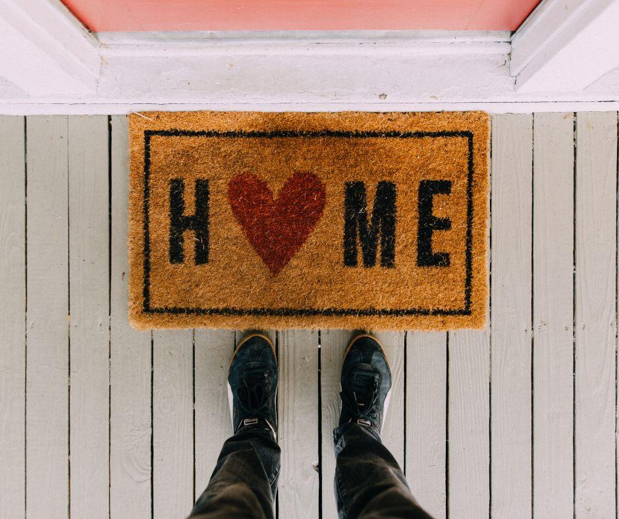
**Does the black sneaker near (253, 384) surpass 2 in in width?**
yes

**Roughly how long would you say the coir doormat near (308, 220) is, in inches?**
29.3

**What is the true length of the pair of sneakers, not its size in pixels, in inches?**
13.3

